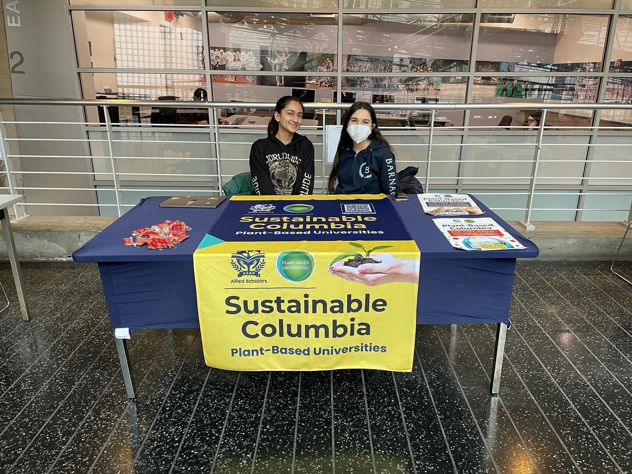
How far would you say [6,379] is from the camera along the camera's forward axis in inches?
92.7

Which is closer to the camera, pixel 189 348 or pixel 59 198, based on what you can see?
pixel 189 348

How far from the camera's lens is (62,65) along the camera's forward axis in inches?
198

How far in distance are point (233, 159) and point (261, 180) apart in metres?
0.99

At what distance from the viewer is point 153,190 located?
13.4 feet

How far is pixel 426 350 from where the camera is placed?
2.62m

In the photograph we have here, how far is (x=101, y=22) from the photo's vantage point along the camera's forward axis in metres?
5.00

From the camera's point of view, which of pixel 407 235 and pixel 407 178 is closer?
pixel 407 235

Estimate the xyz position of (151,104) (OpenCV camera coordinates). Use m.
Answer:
(-1.24, -1.00, 3.40)

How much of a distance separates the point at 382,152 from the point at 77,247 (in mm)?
2759

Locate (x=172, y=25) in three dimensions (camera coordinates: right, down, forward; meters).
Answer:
(-1.59, -2.35, 5.01)

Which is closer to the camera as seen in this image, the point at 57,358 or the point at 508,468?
the point at 508,468

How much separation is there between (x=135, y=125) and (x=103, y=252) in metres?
3.50

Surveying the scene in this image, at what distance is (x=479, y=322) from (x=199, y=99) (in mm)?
4255

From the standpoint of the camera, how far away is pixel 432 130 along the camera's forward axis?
377 centimetres

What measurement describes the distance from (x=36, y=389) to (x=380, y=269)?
1843 mm

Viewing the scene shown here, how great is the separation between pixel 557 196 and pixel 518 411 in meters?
4.04

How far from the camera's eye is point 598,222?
4086 millimetres

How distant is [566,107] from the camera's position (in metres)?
3.49

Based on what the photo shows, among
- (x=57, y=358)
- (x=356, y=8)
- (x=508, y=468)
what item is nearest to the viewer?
(x=508, y=468)

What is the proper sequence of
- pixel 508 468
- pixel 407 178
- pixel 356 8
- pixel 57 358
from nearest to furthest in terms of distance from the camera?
pixel 508 468 < pixel 57 358 < pixel 407 178 < pixel 356 8

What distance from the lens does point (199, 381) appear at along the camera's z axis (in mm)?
2346

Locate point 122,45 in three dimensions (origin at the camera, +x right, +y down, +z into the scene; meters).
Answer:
(-2.18, -2.15, 5.07)
